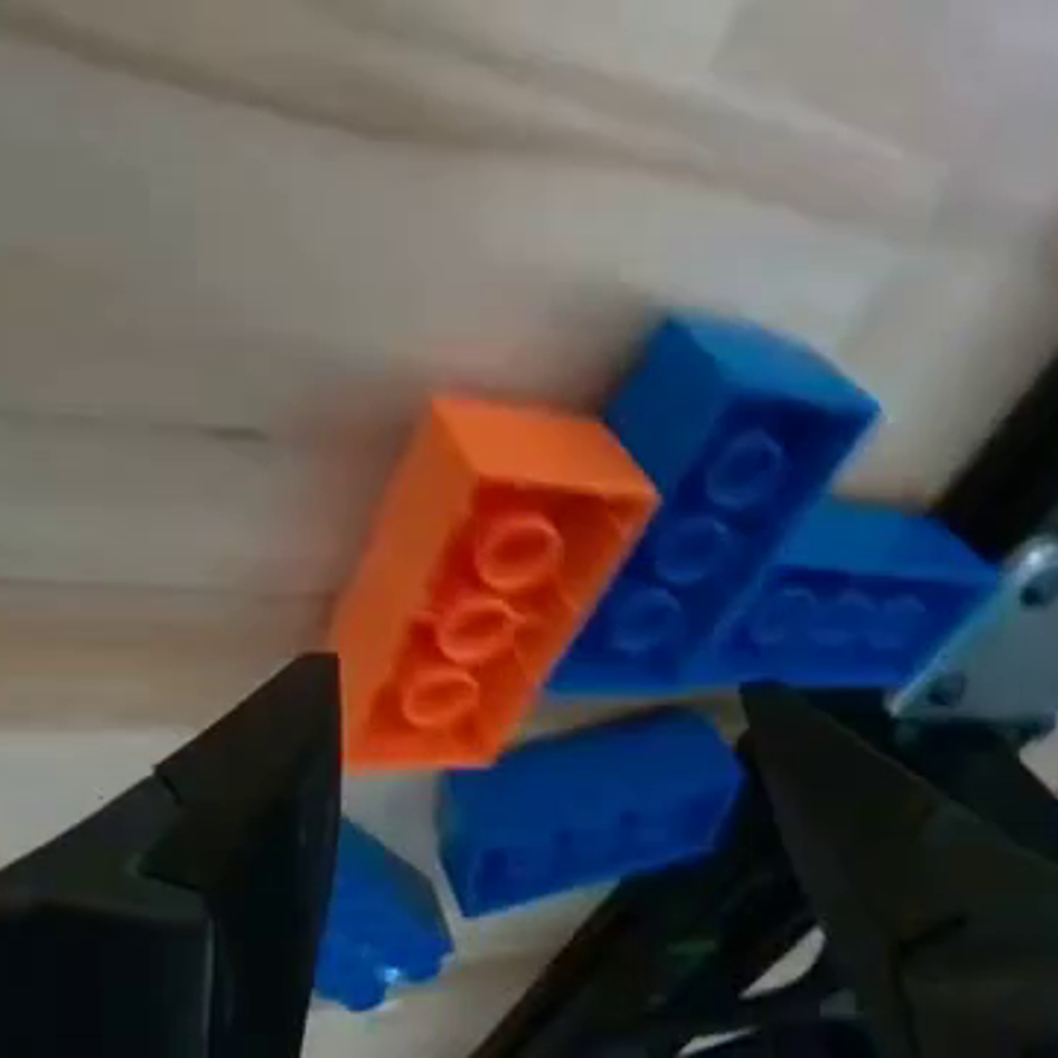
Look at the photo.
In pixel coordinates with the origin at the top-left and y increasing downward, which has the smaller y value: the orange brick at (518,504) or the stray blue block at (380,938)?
The orange brick.
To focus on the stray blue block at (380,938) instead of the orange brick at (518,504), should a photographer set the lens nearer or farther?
Farther.
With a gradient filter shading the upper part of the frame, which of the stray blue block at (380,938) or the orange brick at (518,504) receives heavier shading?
The orange brick.
